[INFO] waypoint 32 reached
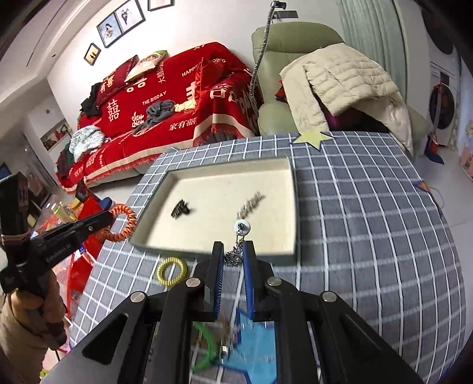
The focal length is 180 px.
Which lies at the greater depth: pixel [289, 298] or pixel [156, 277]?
pixel [156, 277]

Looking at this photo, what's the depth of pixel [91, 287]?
about 28.8 centimeters

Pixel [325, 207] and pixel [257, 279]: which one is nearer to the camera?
pixel [257, 279]

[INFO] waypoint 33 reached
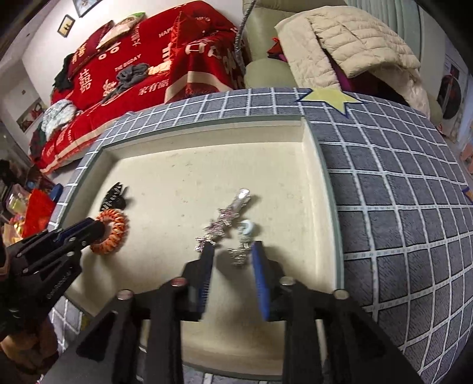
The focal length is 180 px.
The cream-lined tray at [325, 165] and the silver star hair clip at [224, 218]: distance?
about 9.0 centimeters

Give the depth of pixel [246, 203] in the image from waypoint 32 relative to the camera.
about 31.8 centimeters

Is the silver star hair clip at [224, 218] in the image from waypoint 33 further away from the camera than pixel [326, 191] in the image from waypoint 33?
yes

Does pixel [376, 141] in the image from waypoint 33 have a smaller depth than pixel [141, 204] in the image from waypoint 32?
yes

